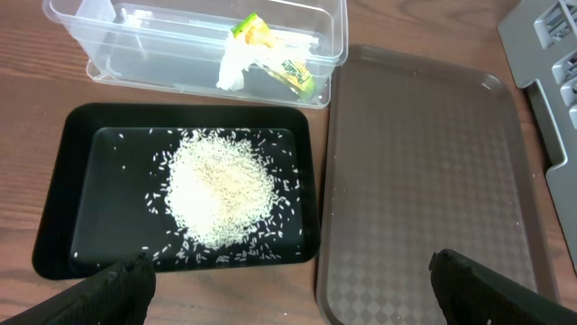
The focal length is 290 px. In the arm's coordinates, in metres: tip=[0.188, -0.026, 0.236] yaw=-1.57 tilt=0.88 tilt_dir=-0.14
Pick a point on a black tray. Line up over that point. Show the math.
Black tray: pixel (99, 224)
Spot straight below the gripper: (249, 283)
Offset right in the picture ≈ -0.166 m
Offset up in the picture ≈ 0.056 m
Picture right, in the arm's axes = (cos(yaw), sin(yaw)) = (cos(-1.57), sin(-1.57)) = (0.001, -1.000)
Picture up, in the arm's axes = (-sin(yaw), cos(yaw)) = (1.000, 0.001)
Move = offset right × picture right + offset up × picture up = -0.166 × (0.001, -1.000) + 0.056 × (1.000, 0.001) = (0.056, 0.166) m
New position = tip + move = (0.188, -0.026) + (0.056, 0.166) = (0.244, 0.140) m
Distance to move = √(0.056² + 0.166²) = 0.175 m
Lined up already (within 0.02 m)? 0.175 ≥ 0.02, so no
